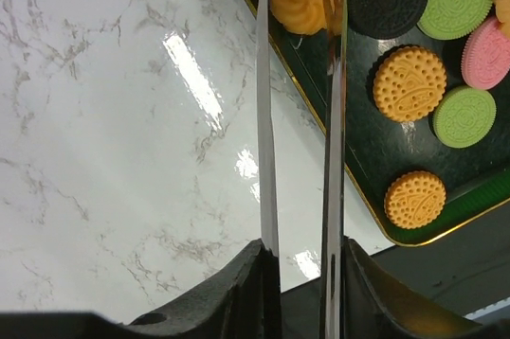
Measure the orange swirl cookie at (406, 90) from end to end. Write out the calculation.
Real size ~ 4.7 cm
Opposite edges: (392, 119), (427, 50)
Apparent size = sqrt((427 - 392)**2 + (119 - 50)**2) = 77 px
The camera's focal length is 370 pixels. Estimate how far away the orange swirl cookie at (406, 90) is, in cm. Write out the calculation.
Distance from the camera = focal length * real size / apparent size = 370 * 4.7 / 77 = 22.6 cm
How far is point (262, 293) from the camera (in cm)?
12.2
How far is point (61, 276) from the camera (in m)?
0.294
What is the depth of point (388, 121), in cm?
26.3
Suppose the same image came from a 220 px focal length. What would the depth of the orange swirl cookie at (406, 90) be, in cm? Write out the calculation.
Distance from the camera = focal length * real size / apparent size = 220 * 4.7 / 77 = 13.4 cm
